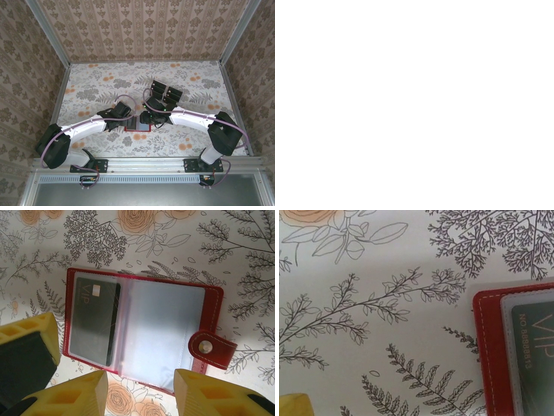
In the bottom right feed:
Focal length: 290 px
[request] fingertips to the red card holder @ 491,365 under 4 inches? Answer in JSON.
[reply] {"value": true}
